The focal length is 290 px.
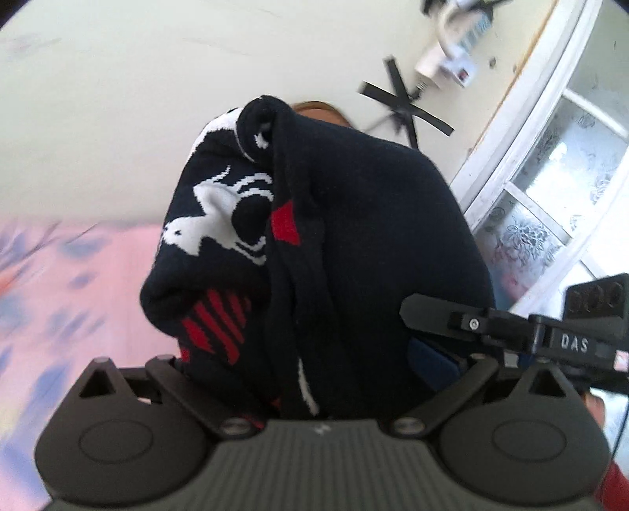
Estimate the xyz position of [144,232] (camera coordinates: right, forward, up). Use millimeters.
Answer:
(-208, 297, 44)

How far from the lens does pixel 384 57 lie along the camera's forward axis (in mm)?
323

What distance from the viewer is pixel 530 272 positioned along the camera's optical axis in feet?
1.632

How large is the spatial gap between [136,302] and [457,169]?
64.8 centimetres

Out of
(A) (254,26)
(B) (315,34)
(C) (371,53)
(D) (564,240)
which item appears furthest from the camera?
(D) (564,240)

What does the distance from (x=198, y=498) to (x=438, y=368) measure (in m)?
0.099

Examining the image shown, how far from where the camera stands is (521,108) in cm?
46.1

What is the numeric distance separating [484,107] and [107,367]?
2.271 ft

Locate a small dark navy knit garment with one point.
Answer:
[346,244]

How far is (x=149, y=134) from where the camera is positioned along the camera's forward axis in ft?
0.860

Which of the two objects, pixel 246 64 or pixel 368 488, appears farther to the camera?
pixel 246 64

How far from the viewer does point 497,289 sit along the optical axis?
0.571 m

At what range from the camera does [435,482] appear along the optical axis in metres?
0.040

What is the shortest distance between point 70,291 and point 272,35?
1.111ft

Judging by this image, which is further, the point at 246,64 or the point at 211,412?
the point at 246,64

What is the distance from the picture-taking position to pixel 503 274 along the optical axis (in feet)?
1.831

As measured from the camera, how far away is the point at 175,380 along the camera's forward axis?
0.076 meters

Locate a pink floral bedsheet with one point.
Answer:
(59, 299)

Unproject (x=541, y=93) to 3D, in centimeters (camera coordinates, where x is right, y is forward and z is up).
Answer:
(50.9, 43.4, 40.7)
